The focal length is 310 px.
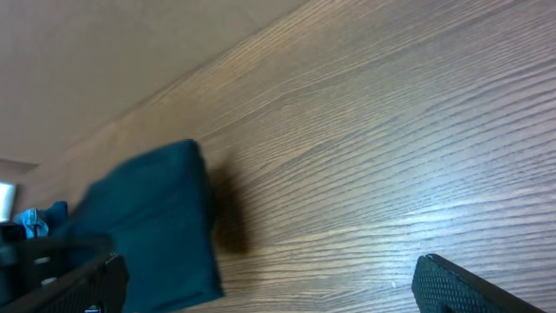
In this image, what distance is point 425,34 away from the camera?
0.40 meters

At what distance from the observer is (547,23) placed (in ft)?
1.09

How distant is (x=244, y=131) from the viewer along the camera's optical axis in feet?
1.70

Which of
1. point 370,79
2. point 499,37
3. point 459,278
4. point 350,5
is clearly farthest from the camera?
point 350,5

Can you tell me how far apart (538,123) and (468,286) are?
334 mm

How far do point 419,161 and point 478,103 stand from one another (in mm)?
89

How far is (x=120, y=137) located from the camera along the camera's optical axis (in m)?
0.72

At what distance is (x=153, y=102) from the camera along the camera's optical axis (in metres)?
0.68

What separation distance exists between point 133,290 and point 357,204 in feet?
0.95

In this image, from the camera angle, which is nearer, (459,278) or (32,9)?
(459,278)

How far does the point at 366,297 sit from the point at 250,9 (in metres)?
0.47

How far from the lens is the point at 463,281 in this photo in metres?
0.07

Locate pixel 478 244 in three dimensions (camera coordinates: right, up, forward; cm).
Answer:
(20.3, -9.0, 31.5)

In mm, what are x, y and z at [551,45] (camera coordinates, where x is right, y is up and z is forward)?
(286, 116, 327)

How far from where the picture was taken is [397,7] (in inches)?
16.93

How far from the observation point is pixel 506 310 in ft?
0.20

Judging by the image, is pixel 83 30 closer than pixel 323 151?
No

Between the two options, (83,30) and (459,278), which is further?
(83,30)

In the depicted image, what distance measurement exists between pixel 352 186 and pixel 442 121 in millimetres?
130

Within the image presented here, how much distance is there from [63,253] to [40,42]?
1.316 ft

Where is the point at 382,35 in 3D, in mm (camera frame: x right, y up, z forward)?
(145, 168, 431)

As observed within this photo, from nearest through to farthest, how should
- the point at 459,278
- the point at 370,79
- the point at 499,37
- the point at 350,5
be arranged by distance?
the point at 459,278
the point at 499,37
the point at 370,79
the point at 350,5

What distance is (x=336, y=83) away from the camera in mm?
449
